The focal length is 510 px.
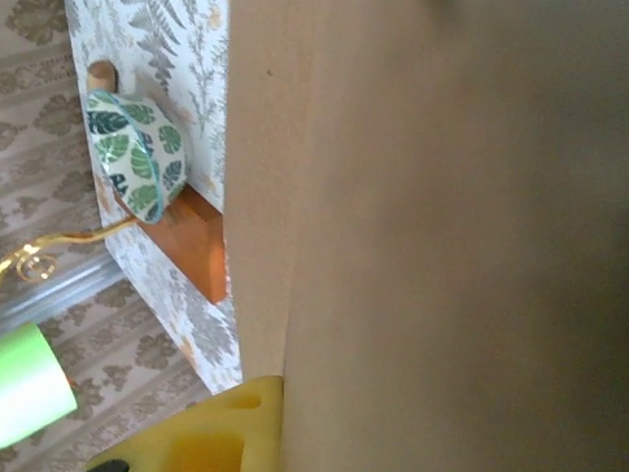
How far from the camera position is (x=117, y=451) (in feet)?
0.216

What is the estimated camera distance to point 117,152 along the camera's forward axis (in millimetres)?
464

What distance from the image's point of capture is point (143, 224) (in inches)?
22.76

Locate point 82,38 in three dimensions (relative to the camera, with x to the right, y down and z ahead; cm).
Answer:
(-24.7, -21.1, 51.2)

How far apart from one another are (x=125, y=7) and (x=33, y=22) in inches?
7.16

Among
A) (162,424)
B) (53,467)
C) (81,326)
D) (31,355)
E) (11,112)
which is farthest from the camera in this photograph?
(81,326)

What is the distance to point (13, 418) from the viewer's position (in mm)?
376

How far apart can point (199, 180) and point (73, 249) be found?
0.494m

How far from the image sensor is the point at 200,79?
0.372m

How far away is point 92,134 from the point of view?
0.450m

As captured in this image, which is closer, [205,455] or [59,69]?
[205,455]

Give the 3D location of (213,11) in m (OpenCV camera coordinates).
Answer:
(-0.066, -0.147, 0.320)

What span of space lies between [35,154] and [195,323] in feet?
1.013

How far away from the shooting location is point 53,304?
2.799 ft

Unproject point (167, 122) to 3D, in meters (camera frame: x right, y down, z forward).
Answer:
(-0.119, -0.092, 0.399)

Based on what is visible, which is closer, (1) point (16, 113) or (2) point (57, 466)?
(1) point (16, 113)

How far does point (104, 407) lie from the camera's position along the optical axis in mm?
790

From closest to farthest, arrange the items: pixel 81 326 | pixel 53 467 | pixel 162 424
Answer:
pixel 162 424
pixel 53 467
pixel 81 326

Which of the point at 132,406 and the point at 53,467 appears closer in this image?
the point at 53,467

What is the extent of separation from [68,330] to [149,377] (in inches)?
6.57

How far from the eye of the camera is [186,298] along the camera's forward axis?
0.644m

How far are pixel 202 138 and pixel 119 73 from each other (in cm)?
14.3

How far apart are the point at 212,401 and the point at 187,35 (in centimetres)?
33.6
